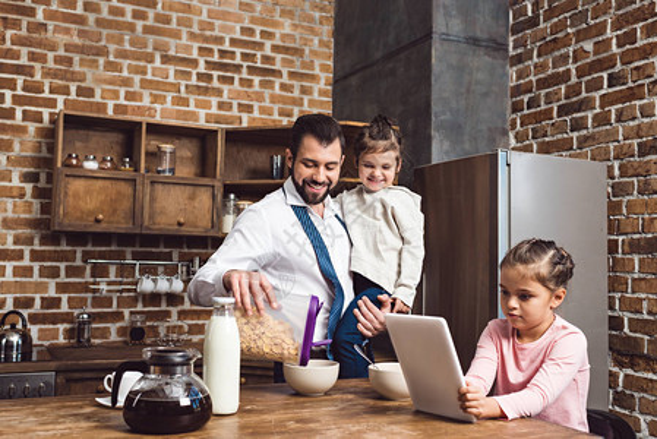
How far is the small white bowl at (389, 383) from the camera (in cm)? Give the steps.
Edges: (369, 381), (405, 381)
True size ≈ 8.6 cm
Size in pixels = 405 − 369 = 36 px
Focal length ≈ 660 px
Depth = focal length × true size / size in pixels = 660 × 8.6 / 36 = 157.7 cm
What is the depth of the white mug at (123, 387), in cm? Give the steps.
Edges: (132, 371), (108, 407)
True size ≈ 9.6 cm
Size in pixels = √((132 − 108)² + (407 − 371)²) = 43 px
Depth = focal length × true size / size in pixels = 660 × 9.6 / 43 = 147.3 cm
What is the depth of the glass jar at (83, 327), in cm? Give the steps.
Edges: (83, 308), (83, 346)
True size ≈ 19.6 cm
Size in pixels = 346 − 308 = 38 px
Depth = focal length × true size / size in pixels = 660 × 19.6 / 38 = 340.4 cm
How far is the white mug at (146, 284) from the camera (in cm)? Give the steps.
Edges: (145, 274), (145, 294)
True size ≈ 10.4 cm
Size in pixels = 294 − 274 = 20 px
Depth = focal length × true size / size in pixels = 660 × 10.4 / 20 = 343.2 cm
